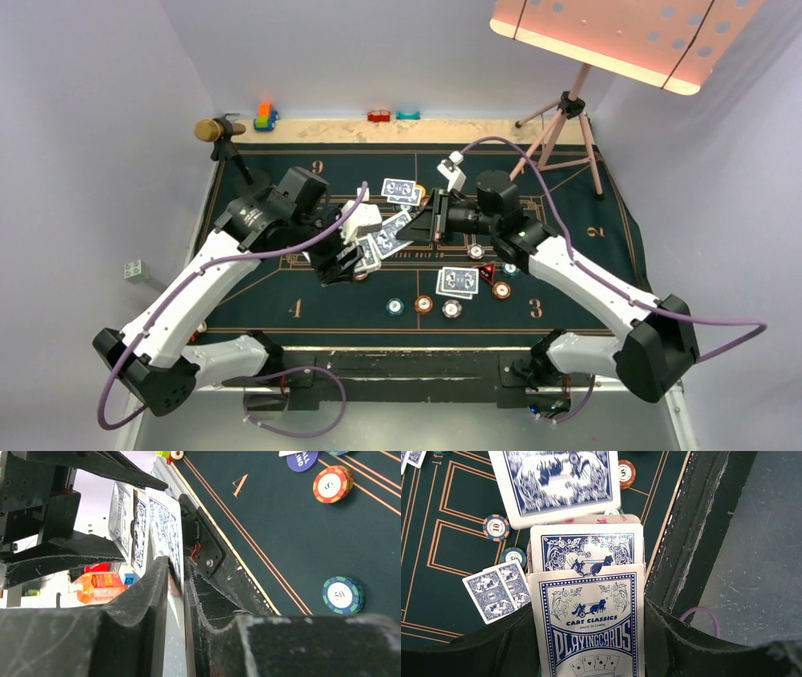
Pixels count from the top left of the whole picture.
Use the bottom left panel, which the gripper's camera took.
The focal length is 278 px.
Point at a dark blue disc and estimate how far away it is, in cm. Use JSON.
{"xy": [301, 460], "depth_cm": 35.8}
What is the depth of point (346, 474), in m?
0.30
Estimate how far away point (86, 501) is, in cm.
76.7
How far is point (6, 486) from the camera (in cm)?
17.4
